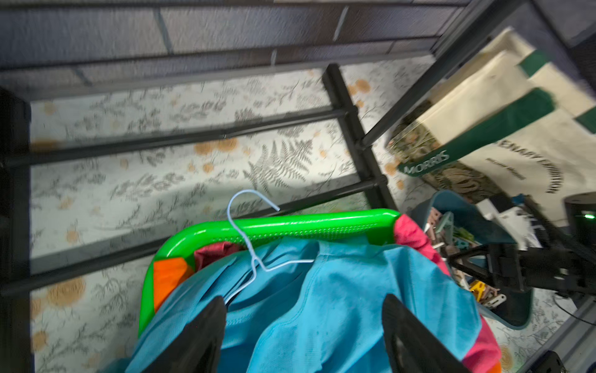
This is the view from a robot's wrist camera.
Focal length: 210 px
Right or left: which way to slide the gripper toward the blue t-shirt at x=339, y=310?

right

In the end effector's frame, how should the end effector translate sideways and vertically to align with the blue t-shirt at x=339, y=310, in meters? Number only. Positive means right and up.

0.047, -0.156

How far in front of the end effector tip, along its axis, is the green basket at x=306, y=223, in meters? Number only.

0.174

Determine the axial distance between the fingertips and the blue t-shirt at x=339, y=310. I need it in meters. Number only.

0.102

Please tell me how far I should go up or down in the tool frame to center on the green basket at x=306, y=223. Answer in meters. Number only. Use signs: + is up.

-0.088

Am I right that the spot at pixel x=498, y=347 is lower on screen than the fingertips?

yes

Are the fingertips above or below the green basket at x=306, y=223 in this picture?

below

